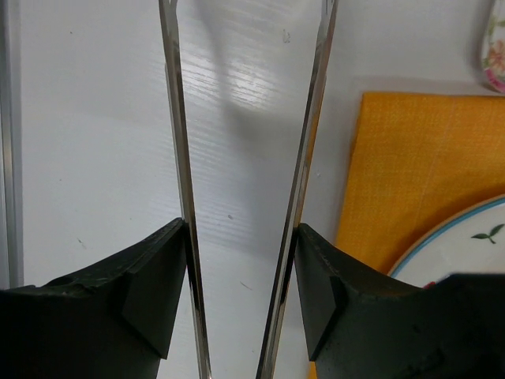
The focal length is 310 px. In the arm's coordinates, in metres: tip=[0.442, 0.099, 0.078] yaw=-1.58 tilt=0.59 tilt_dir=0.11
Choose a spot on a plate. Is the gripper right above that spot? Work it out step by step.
Plate: at (467, 244)
Going straight down, the gripper lands at: (251, 192)
Offset right in the image ≈ 0.134 m
Offset up in the image ≈ -0.025 m
Image right, in the arm's axes = (cos(yaw), sin(yaw)) = (cos(-1.58), sin(-1.58)) = (-0.009, -1.000)
Image up, in the arm's axes = (-sin(yaw), cos(yaw)) = (1.000, -0.009)
Move = offset right * image right + offset up * image up = 0.134 * (-0.009, -1.000) + (-0.025) * (1.000, -0.009) = (-0.026, -0.134) m
Target = tip + move = (0.442, 0.099) + (-0.026, -0.134) = (0.416, -0.035) m
Distance to move = sqrt((-0.026)^2 + (-0.134)^2) = 0.136 m
Lined up (within 0.02 m)? 0.136 >= 0.02, so no
